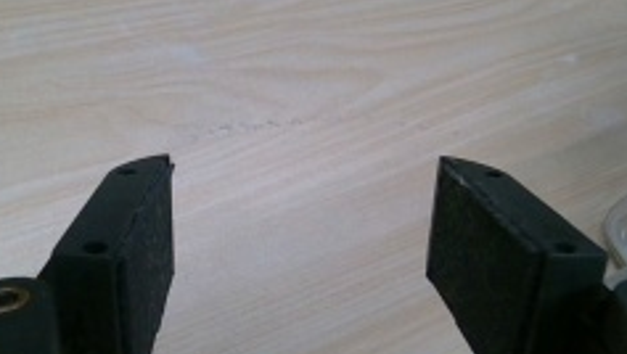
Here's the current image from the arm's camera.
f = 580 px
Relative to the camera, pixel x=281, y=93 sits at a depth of 254 millimetres.
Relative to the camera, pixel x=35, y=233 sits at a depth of 188 millimetres.
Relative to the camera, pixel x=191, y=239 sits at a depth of 203 millimetres.
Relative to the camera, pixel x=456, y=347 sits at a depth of 209 millimetres.
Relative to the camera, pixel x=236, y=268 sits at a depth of 202 millimetres.
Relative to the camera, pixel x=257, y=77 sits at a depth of 255 millimetres.
